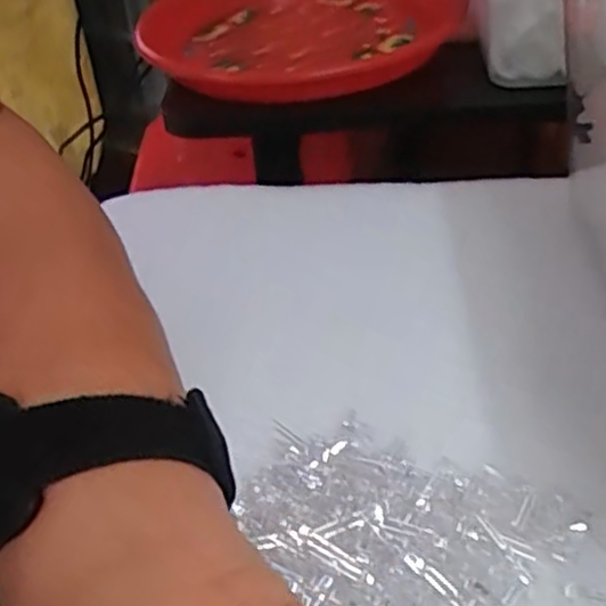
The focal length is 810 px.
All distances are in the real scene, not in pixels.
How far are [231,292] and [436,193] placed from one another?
115 mm

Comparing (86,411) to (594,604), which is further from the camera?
(594,604)

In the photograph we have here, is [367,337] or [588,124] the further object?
[367,337]

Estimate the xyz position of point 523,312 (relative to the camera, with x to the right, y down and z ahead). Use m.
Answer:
(0.098, 0.004, 0.356)

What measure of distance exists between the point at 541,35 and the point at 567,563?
0.350 m

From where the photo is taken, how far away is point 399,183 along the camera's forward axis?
0.411 m

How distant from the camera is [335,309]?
384mm

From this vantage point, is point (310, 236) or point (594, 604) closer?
point (594, 604)

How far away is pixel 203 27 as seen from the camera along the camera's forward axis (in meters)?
0.629

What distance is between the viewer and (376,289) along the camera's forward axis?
1.267ft

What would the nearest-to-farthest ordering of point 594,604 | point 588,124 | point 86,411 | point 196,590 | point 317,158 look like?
point 196,590
point 86,411
point 594,604
point 588,124
point 317,158

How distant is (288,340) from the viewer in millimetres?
380

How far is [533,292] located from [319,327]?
0.325ft

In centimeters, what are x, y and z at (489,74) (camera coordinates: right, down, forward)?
(12.2, -15.0, 52.3)

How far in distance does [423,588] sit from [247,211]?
0.737 feet

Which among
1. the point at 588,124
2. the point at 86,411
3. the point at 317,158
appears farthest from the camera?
the point at 317,158

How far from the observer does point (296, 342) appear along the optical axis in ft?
1.247

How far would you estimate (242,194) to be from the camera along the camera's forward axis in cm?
41.2

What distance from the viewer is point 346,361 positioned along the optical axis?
1.219 ft

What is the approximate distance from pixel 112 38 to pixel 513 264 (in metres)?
1.277

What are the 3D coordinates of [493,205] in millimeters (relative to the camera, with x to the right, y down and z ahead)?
(93, -47, 389)

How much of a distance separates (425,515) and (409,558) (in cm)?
1.5

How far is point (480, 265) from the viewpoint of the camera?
1.234 ft
